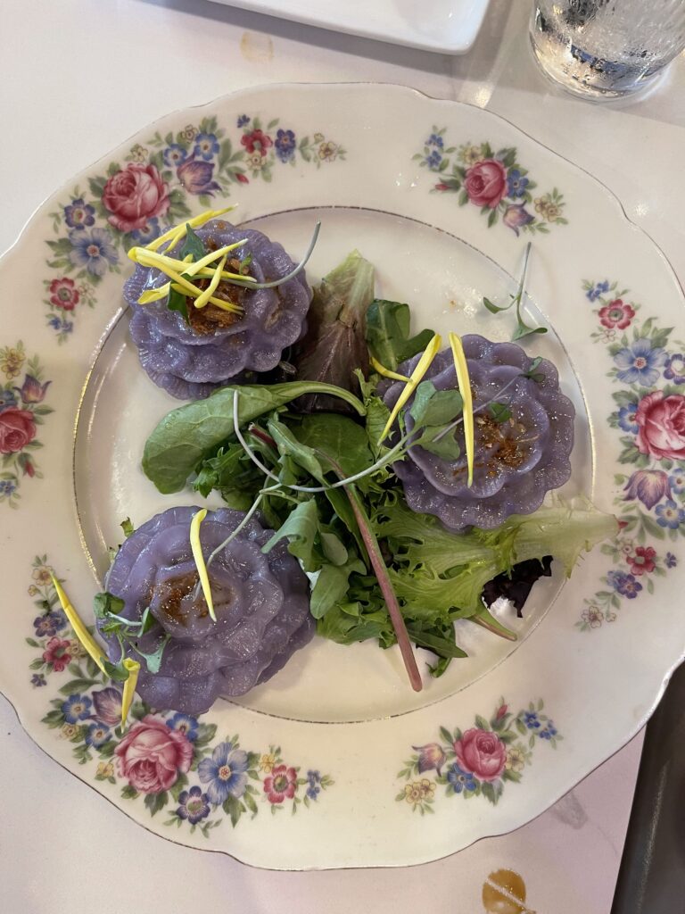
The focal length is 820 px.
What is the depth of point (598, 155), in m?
0.303
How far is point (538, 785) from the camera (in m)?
0.276
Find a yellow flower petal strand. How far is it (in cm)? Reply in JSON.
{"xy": [466, 400], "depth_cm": 25.0}
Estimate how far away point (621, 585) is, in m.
0.283
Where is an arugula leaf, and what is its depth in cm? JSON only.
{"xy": [218, 427], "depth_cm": 26.5}
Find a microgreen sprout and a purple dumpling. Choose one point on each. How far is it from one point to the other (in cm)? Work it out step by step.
Microgreen sprout: at (517, 302), depth ≈ 28.3 cm
Purple dumpling: at (185, 613), depth ≈ 25.4 cm
Offset across the image ≈ 15.0 cm
Depth offset = 28.3 - 25.4 = 2.9 cm
Straight-line distance = sqrt(offset across the image^2 + depth offset^2) = sqrt(15.0^2 + 2.9^2) = 15.3 cm
